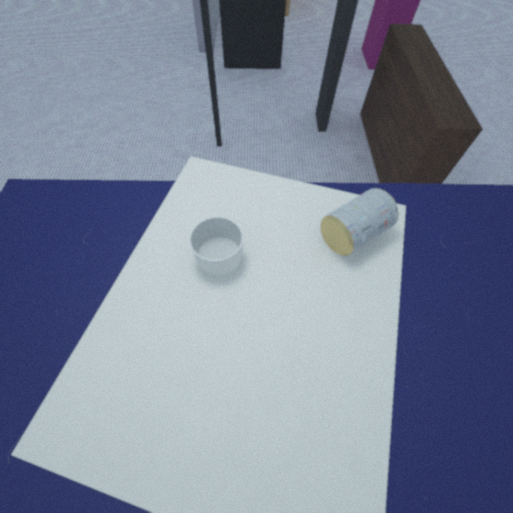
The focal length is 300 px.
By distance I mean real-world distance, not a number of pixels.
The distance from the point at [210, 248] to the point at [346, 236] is 22.1cm.
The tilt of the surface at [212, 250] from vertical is 90 degrees.
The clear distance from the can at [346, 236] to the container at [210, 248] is 13.2cm.
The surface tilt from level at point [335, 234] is 90 degrees.
